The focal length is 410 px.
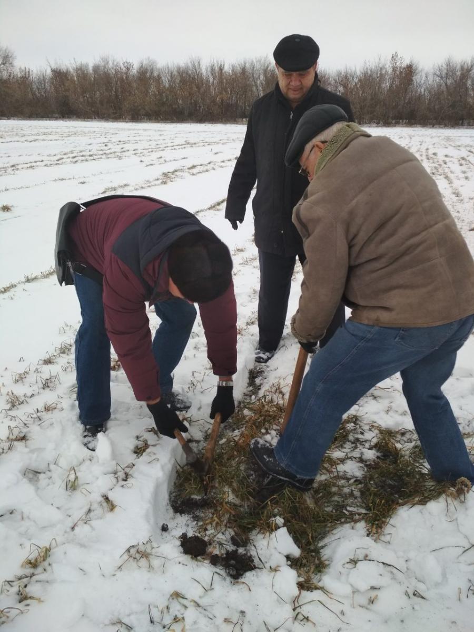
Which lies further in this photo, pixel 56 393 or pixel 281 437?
pixel 56 393

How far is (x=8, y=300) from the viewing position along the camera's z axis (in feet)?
15.9

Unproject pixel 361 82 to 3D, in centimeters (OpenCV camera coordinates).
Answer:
(1068, -2007, 3512)

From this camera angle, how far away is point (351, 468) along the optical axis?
241 cm

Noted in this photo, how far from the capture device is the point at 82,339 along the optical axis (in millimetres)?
2455

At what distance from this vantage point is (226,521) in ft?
7.02

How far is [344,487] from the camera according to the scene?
2301 millimetres

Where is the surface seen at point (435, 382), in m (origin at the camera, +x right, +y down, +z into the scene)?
(0.90, 0.30, 1.84)

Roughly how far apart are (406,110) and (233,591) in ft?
132

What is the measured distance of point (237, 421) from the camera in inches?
111

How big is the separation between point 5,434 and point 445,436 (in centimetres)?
255

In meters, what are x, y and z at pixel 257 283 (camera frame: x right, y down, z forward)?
(0.27, -0.41, 5.20)

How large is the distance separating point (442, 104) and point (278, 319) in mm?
39744

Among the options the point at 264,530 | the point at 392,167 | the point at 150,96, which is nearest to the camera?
the point at 392,167

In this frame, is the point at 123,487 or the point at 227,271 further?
the point at 123,487

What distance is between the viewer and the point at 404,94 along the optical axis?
34844mm

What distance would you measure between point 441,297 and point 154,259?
1177mm

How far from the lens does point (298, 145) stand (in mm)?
1755

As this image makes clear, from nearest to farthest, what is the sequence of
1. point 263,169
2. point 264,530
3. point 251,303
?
point 264,530
point 263,169
point 251,303

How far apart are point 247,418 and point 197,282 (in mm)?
1407

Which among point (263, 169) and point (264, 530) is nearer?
point (264, 530)

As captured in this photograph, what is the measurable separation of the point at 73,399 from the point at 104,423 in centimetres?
39

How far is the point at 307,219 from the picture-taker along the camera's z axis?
1.56m
